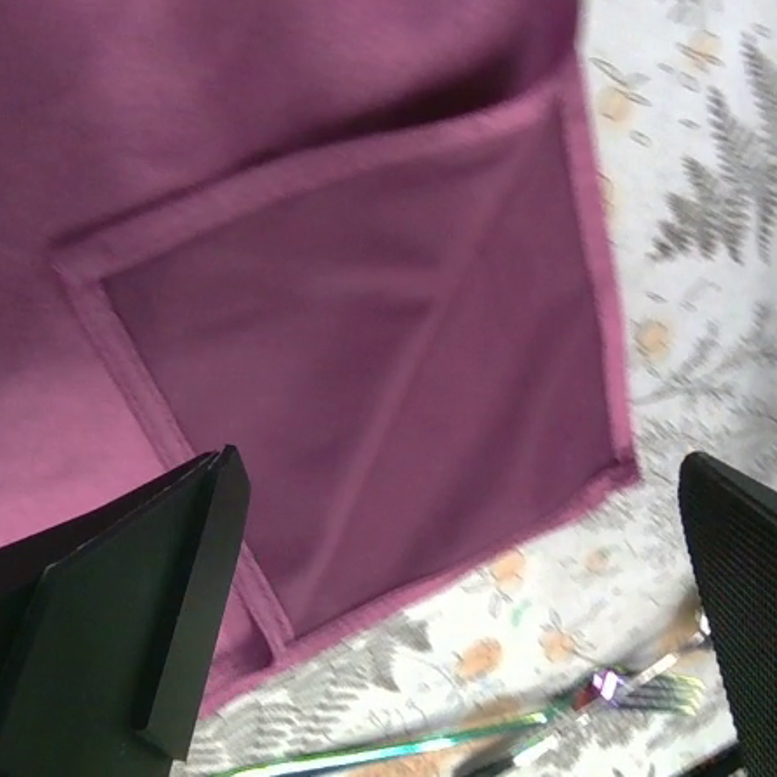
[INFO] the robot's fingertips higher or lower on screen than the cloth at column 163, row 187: lower
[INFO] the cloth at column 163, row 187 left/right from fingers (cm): 6.5 left
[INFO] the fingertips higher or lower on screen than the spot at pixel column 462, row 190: lower
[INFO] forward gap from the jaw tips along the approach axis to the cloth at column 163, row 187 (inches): 2.1
